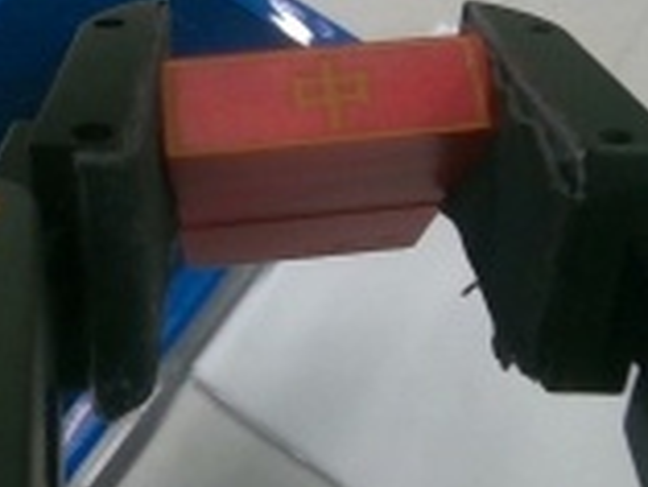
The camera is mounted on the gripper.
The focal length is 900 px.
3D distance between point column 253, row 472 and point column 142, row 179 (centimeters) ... 10.5
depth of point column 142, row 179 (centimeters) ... 8.2
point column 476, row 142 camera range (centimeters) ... 10.0
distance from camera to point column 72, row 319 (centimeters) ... 8.3
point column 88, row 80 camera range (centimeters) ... 8.7
